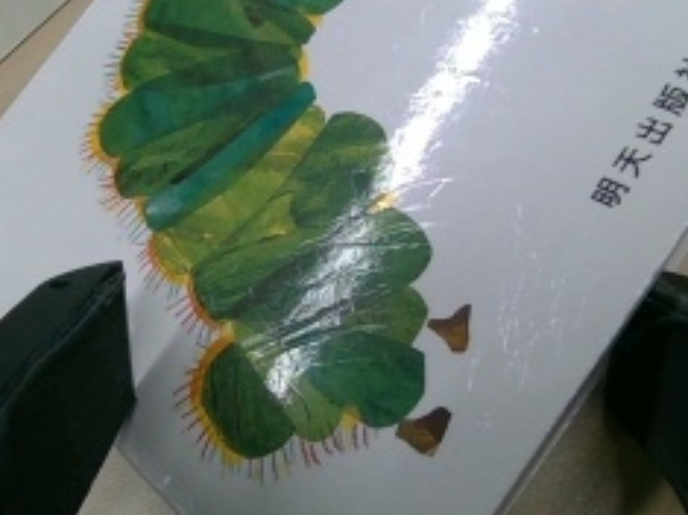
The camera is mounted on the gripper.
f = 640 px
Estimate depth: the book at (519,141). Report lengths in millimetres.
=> The camera is 87mm from the book at (519,141).
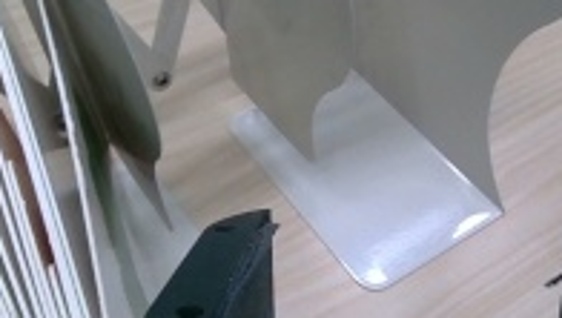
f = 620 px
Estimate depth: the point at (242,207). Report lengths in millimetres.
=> The camera is 315mm from the point at (242,207).
